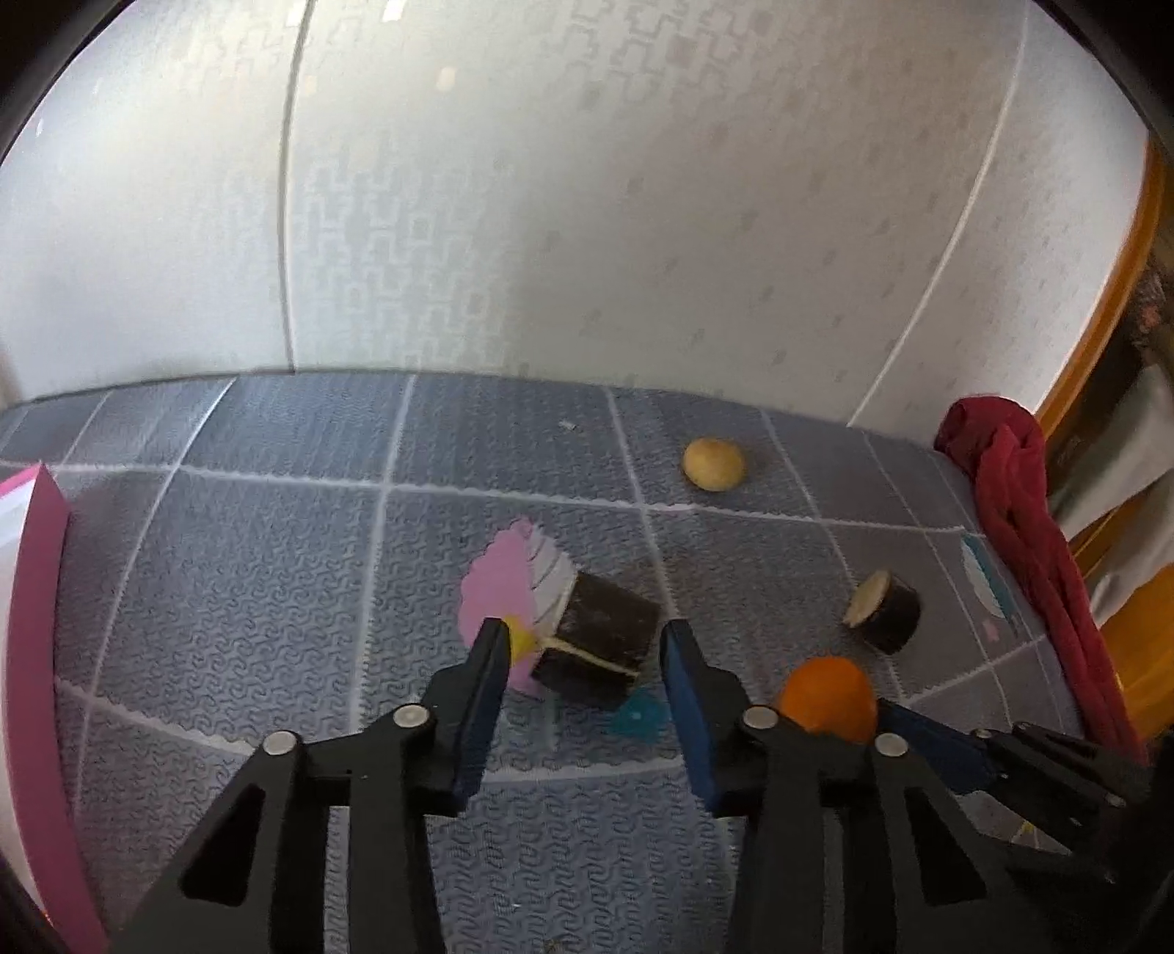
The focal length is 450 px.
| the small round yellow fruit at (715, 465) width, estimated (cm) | 3 |
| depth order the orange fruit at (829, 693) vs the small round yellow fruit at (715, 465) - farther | small round yellow fruit |
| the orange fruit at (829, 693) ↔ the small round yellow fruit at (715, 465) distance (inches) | 4 |
